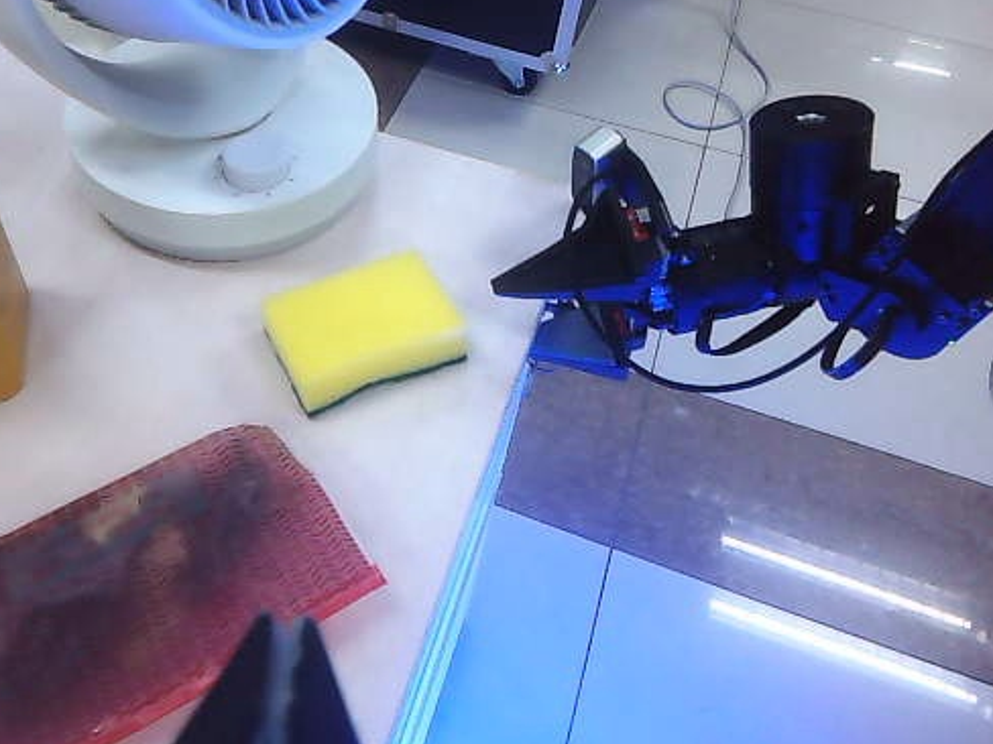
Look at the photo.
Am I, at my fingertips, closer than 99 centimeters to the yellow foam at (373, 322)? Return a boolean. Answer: True
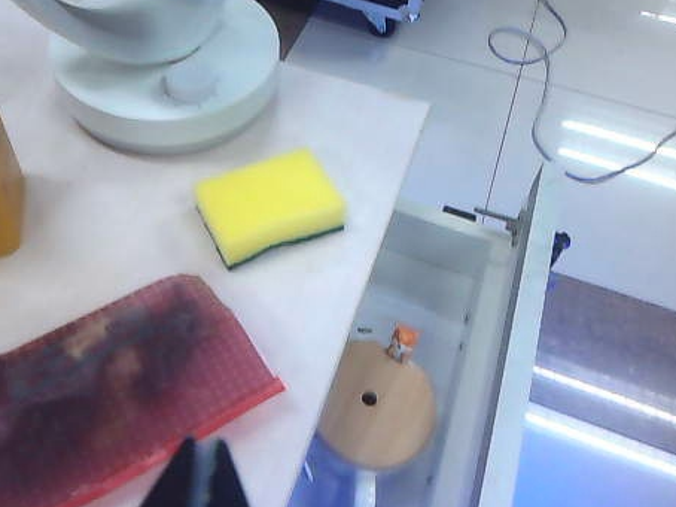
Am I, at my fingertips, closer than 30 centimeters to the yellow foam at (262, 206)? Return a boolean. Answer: False
